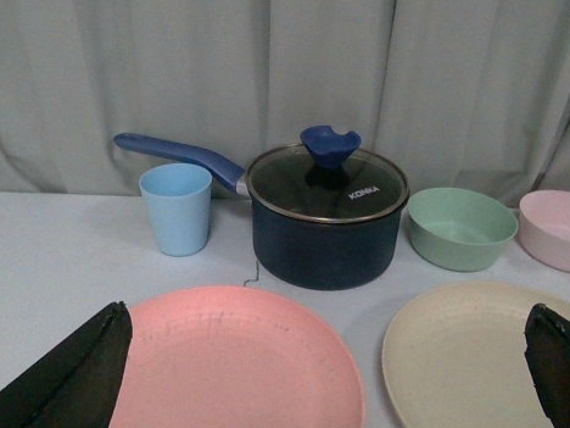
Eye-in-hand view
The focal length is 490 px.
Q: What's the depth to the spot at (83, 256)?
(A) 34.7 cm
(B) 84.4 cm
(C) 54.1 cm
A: C
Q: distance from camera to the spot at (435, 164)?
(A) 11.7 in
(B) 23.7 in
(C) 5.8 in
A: B
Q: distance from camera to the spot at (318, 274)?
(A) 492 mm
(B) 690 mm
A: A
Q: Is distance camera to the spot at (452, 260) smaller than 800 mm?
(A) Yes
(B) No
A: A
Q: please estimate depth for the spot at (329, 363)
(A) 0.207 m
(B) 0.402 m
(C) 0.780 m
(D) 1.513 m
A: B
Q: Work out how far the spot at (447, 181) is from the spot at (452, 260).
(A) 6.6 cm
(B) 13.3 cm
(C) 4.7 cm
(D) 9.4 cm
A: B
